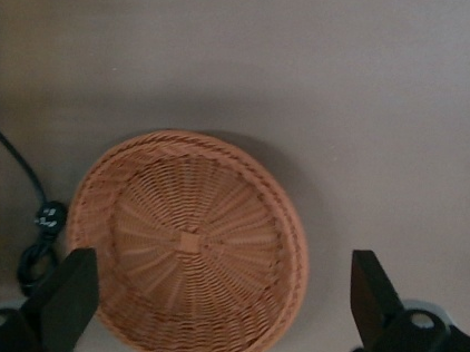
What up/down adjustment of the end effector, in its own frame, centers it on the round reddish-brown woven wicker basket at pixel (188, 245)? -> down 17.0cm
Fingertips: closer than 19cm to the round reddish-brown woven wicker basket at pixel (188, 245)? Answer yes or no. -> no
